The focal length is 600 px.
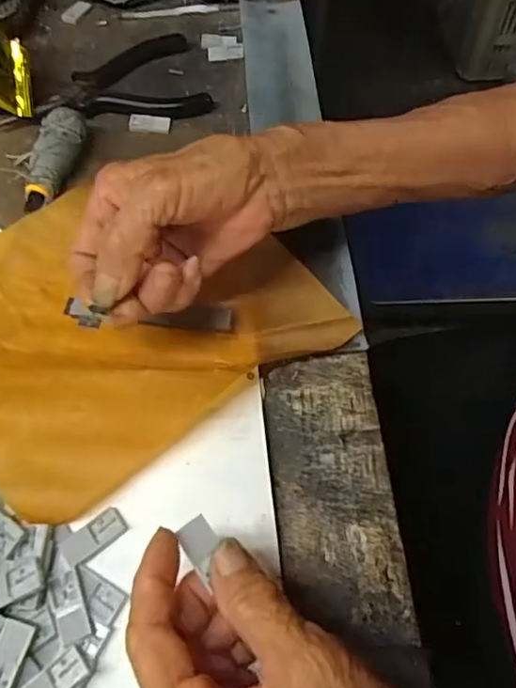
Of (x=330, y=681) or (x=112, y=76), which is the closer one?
(x=330, y=681)

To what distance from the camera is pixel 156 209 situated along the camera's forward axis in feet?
0.821

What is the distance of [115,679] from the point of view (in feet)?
0.866

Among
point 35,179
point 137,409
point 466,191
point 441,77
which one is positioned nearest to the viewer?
point 137,409

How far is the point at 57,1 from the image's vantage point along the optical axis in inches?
20.29

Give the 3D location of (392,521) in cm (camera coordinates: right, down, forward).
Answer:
(6.4, 8.2, 29.3)

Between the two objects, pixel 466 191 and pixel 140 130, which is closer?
pixel 466 191

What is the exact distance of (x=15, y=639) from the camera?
26.0 centimetres

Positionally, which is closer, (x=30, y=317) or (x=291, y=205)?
(x=291, y=205)

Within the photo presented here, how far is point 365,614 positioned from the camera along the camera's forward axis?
274 millimetres

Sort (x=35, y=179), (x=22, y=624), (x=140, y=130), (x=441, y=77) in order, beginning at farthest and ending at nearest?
(x=441, y=77)
(x=140, y=130)
(x=35, y=179)
(x=22, y=624)

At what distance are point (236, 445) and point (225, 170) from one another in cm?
13.3

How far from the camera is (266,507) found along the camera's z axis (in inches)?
11.30

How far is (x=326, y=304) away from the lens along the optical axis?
1.084 feet

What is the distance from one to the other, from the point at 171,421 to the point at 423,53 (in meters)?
1.375

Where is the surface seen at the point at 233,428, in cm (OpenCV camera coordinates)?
(-1.2, 4.0, 30.7)

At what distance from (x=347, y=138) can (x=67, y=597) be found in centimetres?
24.8

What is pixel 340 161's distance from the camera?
0.955ft

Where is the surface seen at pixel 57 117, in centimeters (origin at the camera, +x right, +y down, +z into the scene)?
(-13.5, -15.4, 39.0)

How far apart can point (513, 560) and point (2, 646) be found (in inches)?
9.62

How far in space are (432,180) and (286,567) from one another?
20.9cm

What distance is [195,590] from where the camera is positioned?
0.788 feet

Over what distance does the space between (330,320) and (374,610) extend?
5.49 inches
